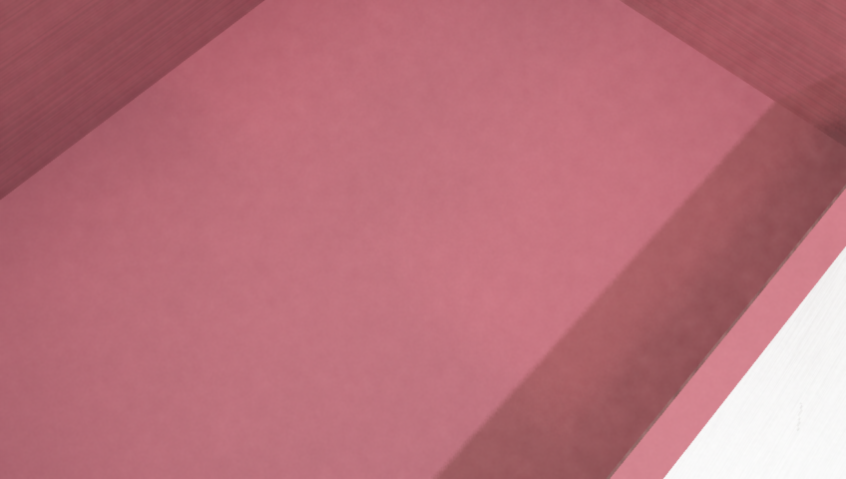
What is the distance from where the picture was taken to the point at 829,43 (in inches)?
9.08

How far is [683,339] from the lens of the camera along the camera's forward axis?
0.732 feet

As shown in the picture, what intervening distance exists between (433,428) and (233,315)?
0.06 metres

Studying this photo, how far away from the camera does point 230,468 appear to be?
207 mm

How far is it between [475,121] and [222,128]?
0.234ft

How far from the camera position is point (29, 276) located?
0.23 meters

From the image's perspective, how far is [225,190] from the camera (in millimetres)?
242

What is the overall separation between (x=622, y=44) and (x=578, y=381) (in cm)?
10.7

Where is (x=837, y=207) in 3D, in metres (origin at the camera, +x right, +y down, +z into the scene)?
(0.078, -0.006, 0.167)

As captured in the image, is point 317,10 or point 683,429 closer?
point 683,429

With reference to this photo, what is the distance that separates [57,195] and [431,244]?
10.2 cm

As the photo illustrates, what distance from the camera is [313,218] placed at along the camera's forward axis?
23.8cm

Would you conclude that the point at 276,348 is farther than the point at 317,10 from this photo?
No

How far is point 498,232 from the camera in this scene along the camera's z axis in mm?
237

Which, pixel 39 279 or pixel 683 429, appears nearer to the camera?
pixel 683 429

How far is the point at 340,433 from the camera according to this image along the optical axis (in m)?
0.21

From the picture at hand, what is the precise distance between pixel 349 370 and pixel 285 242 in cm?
4.0

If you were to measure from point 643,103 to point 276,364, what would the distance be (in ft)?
0.42

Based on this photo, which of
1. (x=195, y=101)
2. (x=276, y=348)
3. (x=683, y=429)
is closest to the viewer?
(x=683, y=429)

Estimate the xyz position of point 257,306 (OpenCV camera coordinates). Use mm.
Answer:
(-42, 17, 226)

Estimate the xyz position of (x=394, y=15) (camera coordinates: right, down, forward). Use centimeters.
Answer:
(-0.9, -6.8, 27.1)

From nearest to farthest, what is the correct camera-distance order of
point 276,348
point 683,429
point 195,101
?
point 683,429, point 276,348, point 195,101

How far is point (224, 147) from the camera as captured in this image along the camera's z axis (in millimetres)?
248
